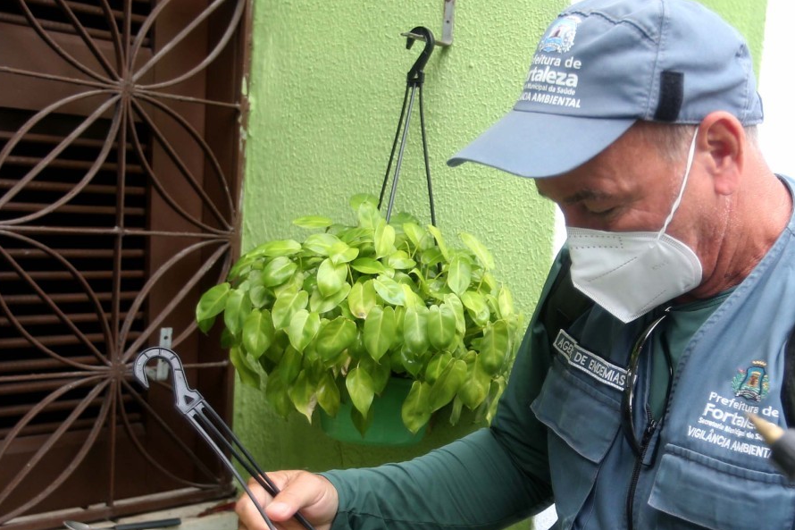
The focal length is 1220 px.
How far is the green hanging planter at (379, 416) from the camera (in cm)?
219.3
